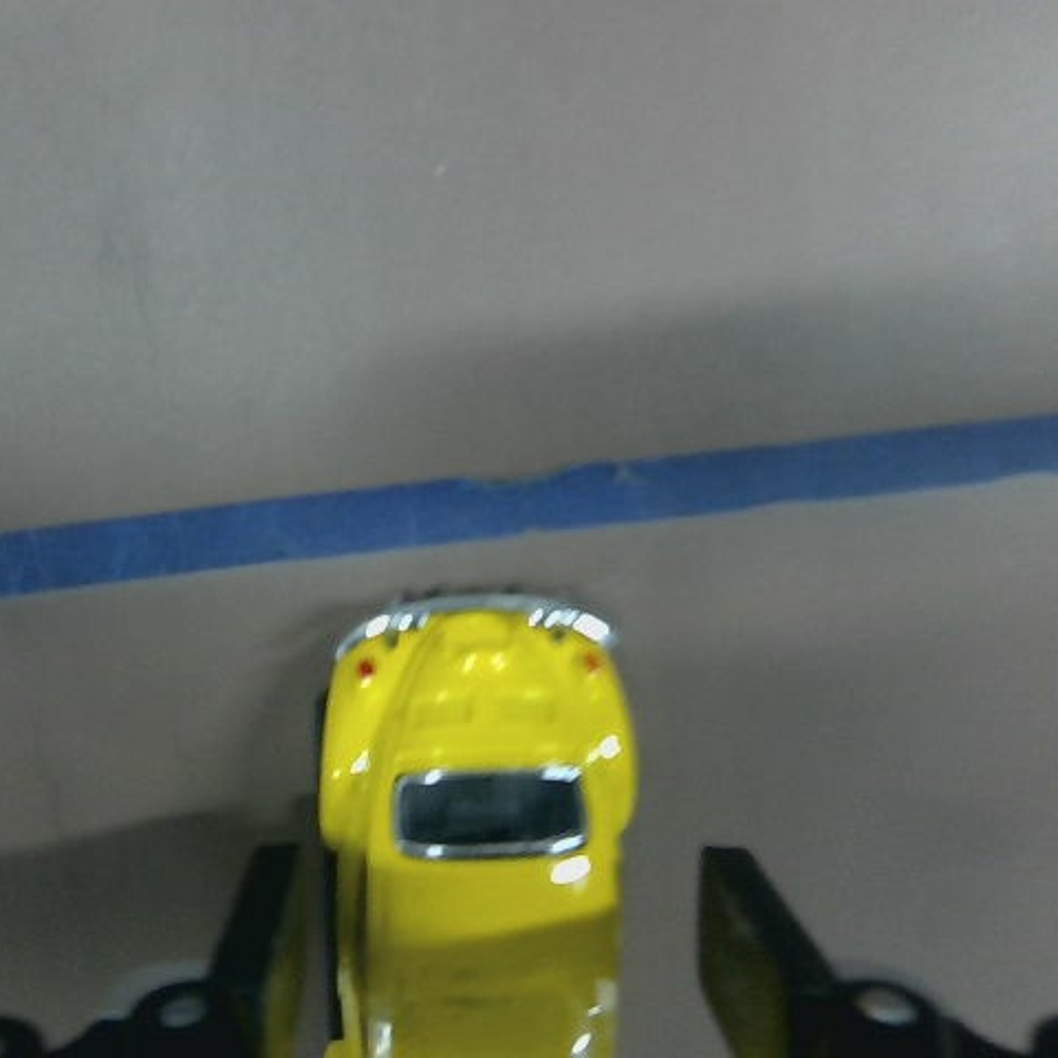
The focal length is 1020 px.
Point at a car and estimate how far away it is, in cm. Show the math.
Location: (479, 754)
Opposite edges: (320, 826), (627, 826)
Size in the image = 627 − 320 = 307 px
True size ≈ 4.4 cm
Depth = focal length × true size / size in the image = 1020 × 4.4 / 307 = 14.6 cm
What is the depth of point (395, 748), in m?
0.145
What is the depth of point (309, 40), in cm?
14.5
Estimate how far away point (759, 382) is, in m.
0.160
